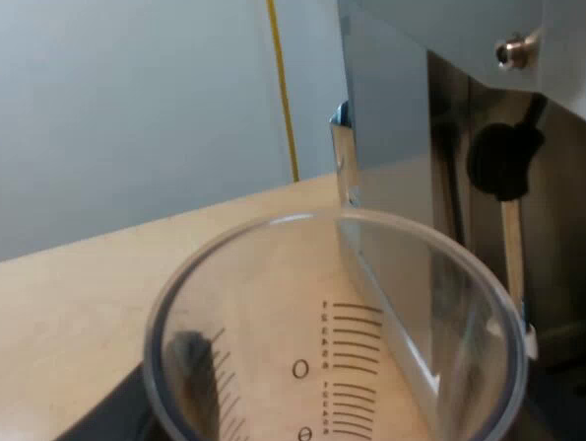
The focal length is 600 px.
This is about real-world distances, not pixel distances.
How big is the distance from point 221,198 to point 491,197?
85.3 cm

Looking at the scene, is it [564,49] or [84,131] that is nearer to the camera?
[564,49]

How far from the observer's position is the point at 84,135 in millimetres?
955

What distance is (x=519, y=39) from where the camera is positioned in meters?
0.169

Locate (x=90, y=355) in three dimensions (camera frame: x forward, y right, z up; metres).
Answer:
(0.433, -0.146, -0.097)

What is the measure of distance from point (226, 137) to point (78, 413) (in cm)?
68.2

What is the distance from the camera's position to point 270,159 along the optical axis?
41.59 inches

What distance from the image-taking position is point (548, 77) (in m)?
0.160

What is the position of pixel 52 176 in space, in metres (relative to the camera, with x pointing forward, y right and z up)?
(0.974, -0.383, 0.070)

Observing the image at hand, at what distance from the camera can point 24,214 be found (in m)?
0.995

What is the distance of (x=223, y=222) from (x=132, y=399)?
47.0cm

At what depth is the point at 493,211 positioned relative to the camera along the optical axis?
0.248m

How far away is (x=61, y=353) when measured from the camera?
44.0cm

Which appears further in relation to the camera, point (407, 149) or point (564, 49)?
point (407, 149)

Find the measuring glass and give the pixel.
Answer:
(331, 333)

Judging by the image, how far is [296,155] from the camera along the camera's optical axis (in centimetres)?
106.5

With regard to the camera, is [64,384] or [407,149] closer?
[407,149]

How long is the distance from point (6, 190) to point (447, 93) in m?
0.896
